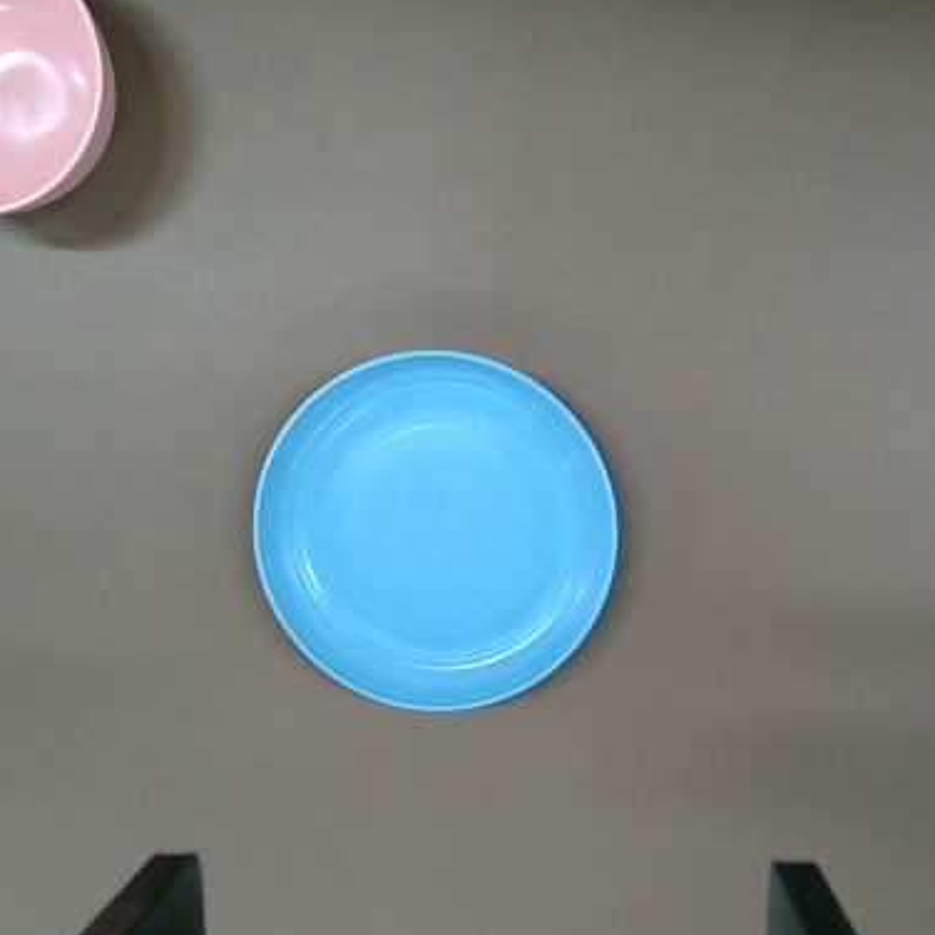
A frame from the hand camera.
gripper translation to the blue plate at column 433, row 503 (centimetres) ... left: 5.5, up: 3.3 and forward: 38.2
